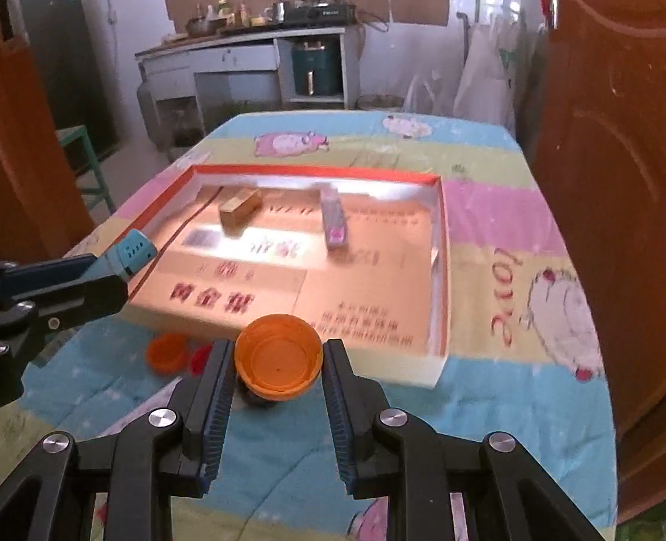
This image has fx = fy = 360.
**Estimate how far from the lens the surface at x=17, y=359 is. Answer in mm. Digits only.**
77

**I need to know which of the kitchen counter near x=242, y=54 and the small wooden block near x=239, y=207 is farther from the camera.**
kitchen counter

**Which is nearer to us in this shot, the orange bottle cap near x=280, y=362 or the surface at x=132, y=159?**
orange bottle cap near x=280, y=362

**I'd like to know which is nearer the camera: the surface at x=234, y=155 or the surface at x=399, y=14.**
surface at x=234, y=155

**Where along the depth axis is the surface at x=301, y=91, counting from the camera? Answer in mm. Digits only.**
1701

**What's the camera's distance to the surface at x=409, y=386? Answer in mm. Digits only.**
223

**Give me the depth of the surface at x=151, y=97. Answer in mm. Digits only.**
1776

**What distance separates the kitchen counter near x=242, y=54 from the surface at x=132, y=159? Answer in mm. Digits only.**
1278

